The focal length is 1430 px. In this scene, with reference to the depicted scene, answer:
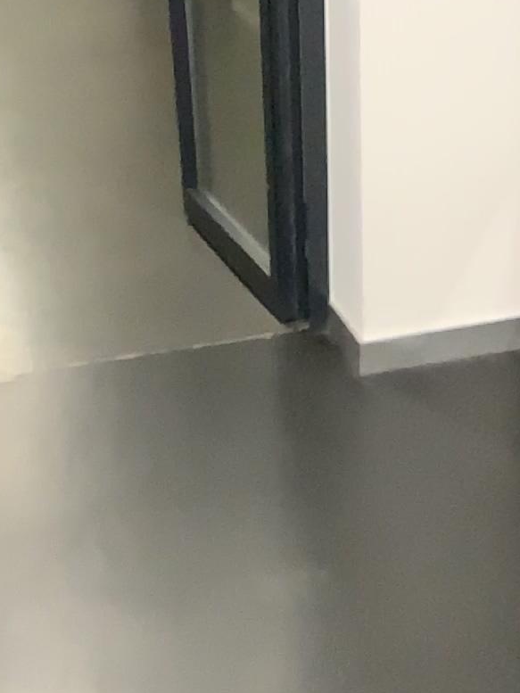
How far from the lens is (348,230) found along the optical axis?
3.23m

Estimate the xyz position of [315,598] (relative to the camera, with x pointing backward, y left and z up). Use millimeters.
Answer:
(-2417, -95, -430)

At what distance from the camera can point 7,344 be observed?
3.48 m

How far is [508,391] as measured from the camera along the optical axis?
309 cm

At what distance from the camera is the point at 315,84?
126 inches

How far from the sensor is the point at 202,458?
114 inches

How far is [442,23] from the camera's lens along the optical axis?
300 centimetres

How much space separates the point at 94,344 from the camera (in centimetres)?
348

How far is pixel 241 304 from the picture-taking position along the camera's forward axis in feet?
12.1

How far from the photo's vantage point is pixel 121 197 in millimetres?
4475
